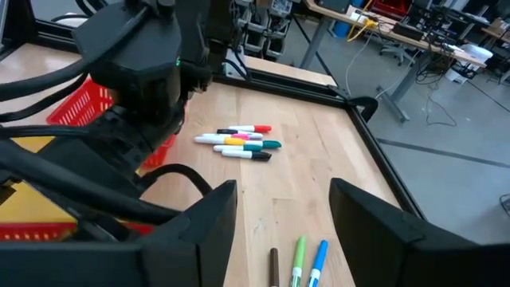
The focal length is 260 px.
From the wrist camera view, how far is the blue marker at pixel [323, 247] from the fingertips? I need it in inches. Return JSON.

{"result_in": 11.0}

